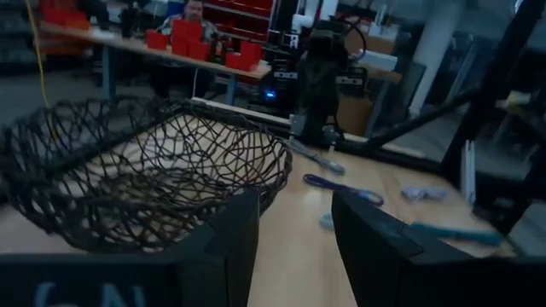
Prompt: I need to know if the spot at (x=98, y=156) is closer than 8 inches to the camera. (yes/no)
Response: no

Prompt: How far off is the spot at (x=207, y=268) from the spot at (x=136, y=24) (inches)?
Response: 115.6

Prompt: Estimate the real-world distance between the spot at (x=490, y=159) and the spot at (x=320, y=165). I need it in inches.
Response: 160.4

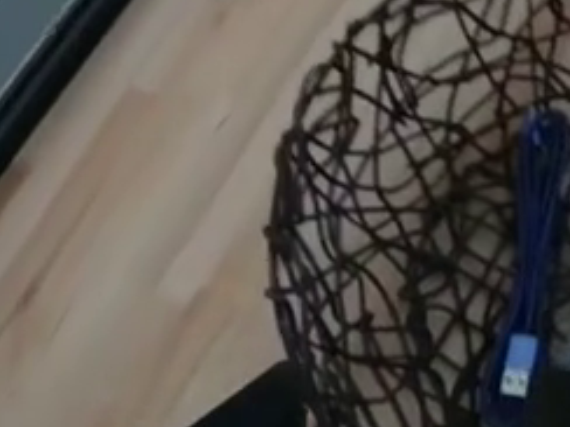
Prompt: I need to know if the spot at (x=239, y=66) is closer than 30 inches to the camera. (yes/no)
Response: yes

Prompt: How far off is the spot at (x=552, y=341) from the spot at (x=225, y=164) (inches)?
Response: 8.4

Prompt: Estimate the real-world distance between the spot at (x=372, y=285) and the spot at (x=75, y=124). I need it in inches.
Response: 8.6

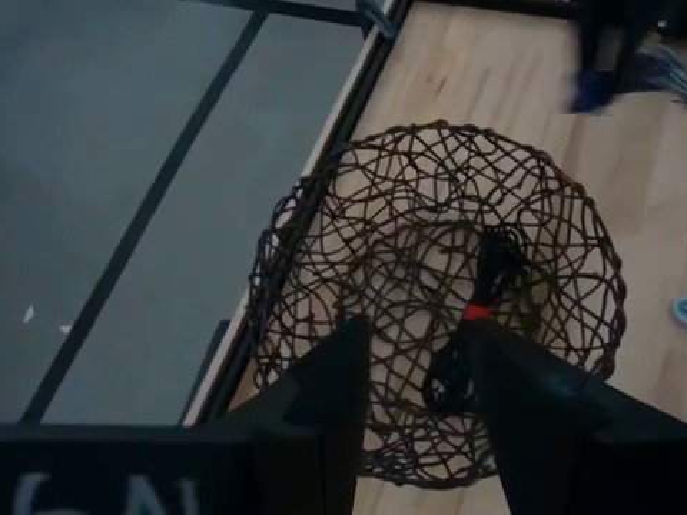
Prompt: I need to know if the spot at (x=70, y=173) is closer than 200 inches to the camera. (yes/no)
Response: yes

Prompt: How far off is the spot at (x=401, y=465) from the spot at (x=546, y=293) (inches)?
Response: 8.4

Prompt: Estimate the real-world distance between the spot at (x=372, y=47) and the spot at (x=347, y=99). I need it in inches.
Response: 3.4

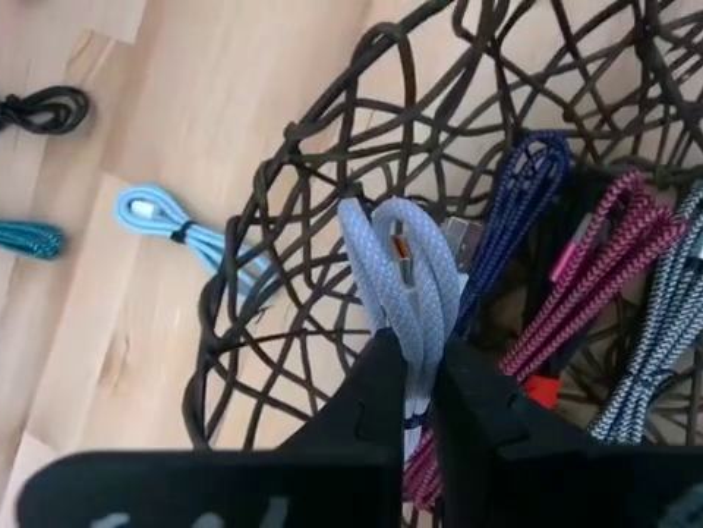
Prompt: I need to know if the spot at (x=586, y=304) is closer than 3 inches to the camera. (yes/no)
Response: no

Prompt: How far off is the spot at (x=536, y=22) from the spot at (x=95, y=179) (inches)?
Response: 10.7

Prompt: Estimate the real-world distance between the spot at (x=363, y=404) and the spot at (x=670, y=181). I need it in inches.
Response: 7.7

